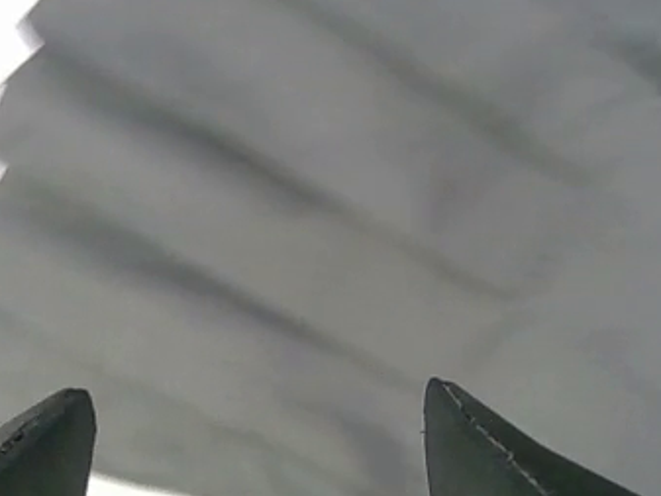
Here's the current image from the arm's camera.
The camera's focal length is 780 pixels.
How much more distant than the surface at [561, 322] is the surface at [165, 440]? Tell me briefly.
Roughly 6.6 cm farther from the camera.
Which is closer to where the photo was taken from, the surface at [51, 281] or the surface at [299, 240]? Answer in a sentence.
That would be the surface at [299, 240].
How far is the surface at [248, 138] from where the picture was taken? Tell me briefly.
Around 34.8 cm.
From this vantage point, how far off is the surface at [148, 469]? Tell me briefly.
About 35.6 cm from the camera.
